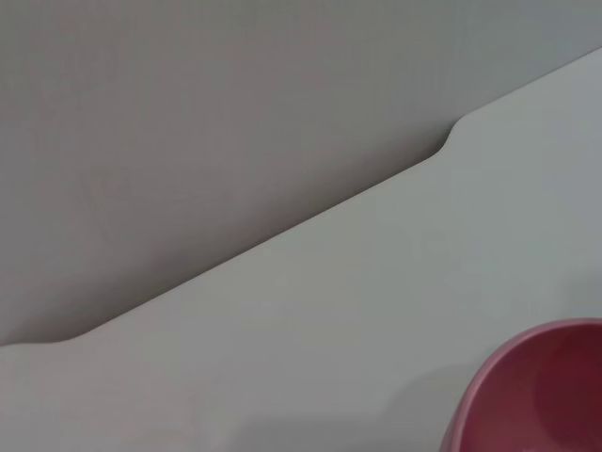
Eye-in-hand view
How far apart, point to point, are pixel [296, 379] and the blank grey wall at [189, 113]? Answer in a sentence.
Between pixel [296, 379] and the blank grey wall at [189, 113], the distance is 17.6 centimetres.
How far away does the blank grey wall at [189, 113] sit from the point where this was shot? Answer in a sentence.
The distance from the camera to the blank grey wall at [189, 113] comes out to 35.3 centimetres.
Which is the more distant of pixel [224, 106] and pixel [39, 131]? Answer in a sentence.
Out of pixel [224, 106] and pixel [39, 131], the one further from the camera is pixel [224, 106].
